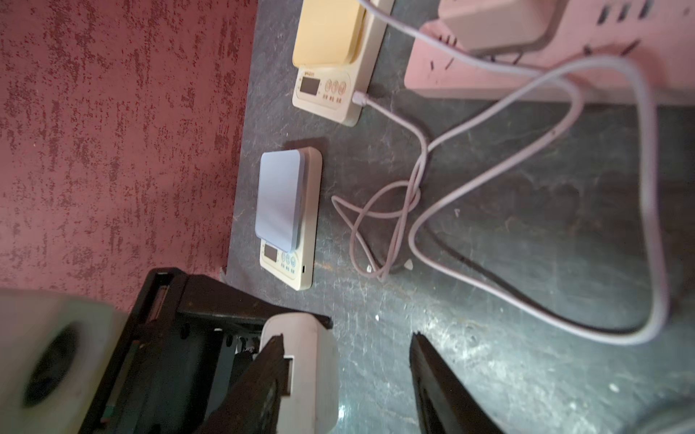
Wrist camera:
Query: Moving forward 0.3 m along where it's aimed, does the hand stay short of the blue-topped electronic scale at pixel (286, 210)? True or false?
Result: False
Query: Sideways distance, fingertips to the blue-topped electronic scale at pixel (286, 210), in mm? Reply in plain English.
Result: The lateral move that lines the hand up with the blue-topped electronic scale at pixel (286, 210) is 75 mm to the left.
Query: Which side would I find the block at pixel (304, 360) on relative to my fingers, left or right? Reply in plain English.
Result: Compared with the jaws, the block at pixel (304, 360) is off to the left.
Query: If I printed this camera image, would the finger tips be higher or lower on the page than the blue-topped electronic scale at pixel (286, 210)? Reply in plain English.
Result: In the camera image, the finger tips appear lower than the blue-topped electronic scale at pixel (286, 210).
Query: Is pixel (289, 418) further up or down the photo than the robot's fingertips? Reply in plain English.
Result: In the photo, pixel (289, 418) appears further down.
